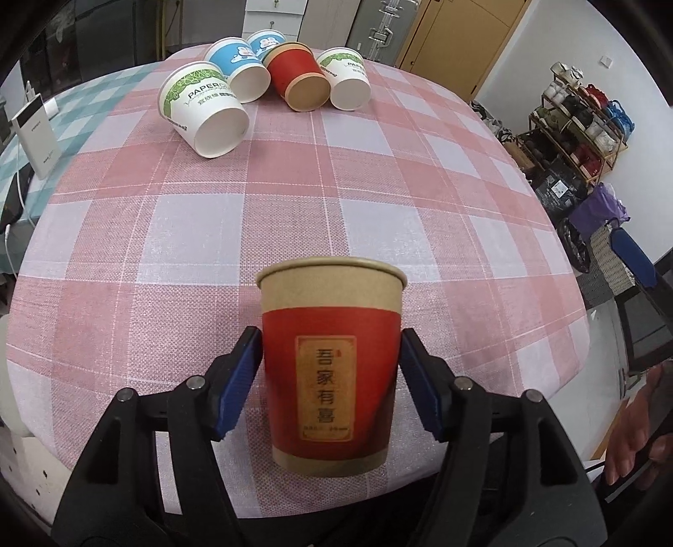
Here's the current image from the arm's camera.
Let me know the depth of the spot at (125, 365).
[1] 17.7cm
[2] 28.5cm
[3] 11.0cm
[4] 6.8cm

[3] 11.0cm

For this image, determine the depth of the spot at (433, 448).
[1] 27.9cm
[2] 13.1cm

[2] 13.1cm

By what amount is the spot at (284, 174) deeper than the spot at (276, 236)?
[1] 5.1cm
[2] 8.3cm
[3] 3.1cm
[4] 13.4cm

[3] 3.1cm

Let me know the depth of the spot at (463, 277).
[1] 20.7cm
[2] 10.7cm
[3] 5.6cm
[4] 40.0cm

[1] 20.7cm

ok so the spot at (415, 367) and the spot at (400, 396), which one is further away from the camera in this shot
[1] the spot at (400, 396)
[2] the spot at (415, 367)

[1] the spot at (400, 396)

